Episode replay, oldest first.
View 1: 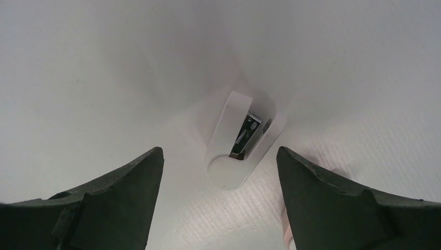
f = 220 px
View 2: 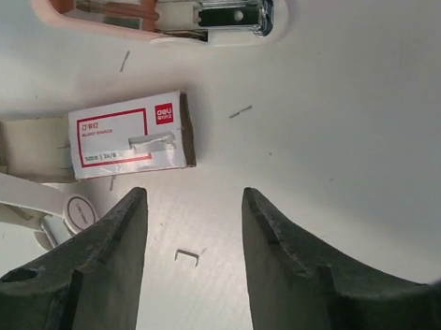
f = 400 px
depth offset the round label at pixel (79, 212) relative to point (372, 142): 3.6 centimeters
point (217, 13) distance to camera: 18.5 centimeters
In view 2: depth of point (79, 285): 6.5 centimeters
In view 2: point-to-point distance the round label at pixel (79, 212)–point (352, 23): 17.0 centimeters
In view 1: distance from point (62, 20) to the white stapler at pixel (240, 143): 16.4 centimeters
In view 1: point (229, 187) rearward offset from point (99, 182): 6.9 centimeters
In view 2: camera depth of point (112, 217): 10.9 centimeters
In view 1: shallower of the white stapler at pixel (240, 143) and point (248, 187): the white stapler at pixel (240, 143)
